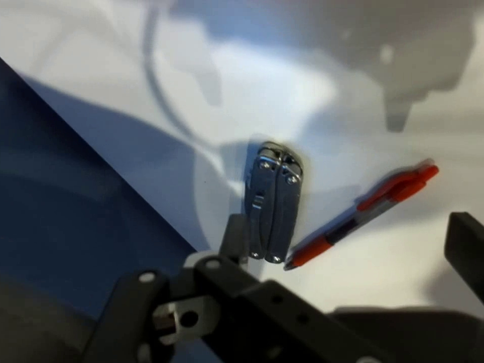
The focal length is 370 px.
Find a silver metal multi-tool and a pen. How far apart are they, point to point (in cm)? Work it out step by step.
Silver metal multi-tool: at (273, 183), depth ≈ 21.7 cm
Pen: at (408, 182), depth ≈ 21.3 cm
Difference across the image ≈ 7.7 cm
Depth difference = 21.7 − 21.3 = 0.4 cm
Distance = √(difference across the image² + depth difference²) = √(7.7² + 0.4²) = 7.7 cm
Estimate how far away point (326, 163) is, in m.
0.221
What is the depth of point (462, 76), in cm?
17.4
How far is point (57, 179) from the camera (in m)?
0.225
